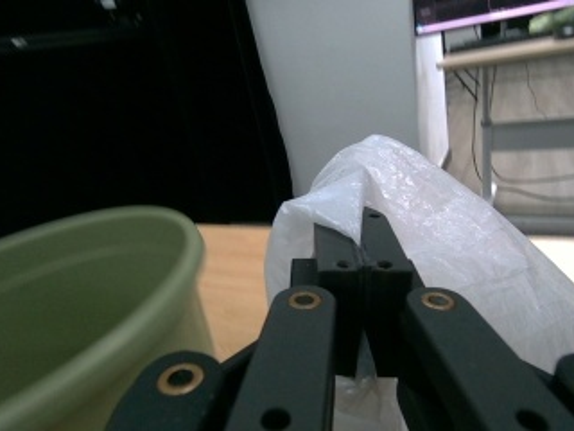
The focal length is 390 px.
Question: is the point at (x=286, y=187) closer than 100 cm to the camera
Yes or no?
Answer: no

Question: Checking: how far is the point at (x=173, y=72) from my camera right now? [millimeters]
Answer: approximately 1539 mm

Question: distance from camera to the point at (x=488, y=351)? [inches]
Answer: approximately 2.2 in

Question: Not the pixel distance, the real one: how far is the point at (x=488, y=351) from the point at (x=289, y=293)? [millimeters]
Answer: approximately 34 mm

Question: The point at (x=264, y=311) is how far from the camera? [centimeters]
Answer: approximately 47.6 cm

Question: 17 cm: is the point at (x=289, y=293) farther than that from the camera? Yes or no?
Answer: no

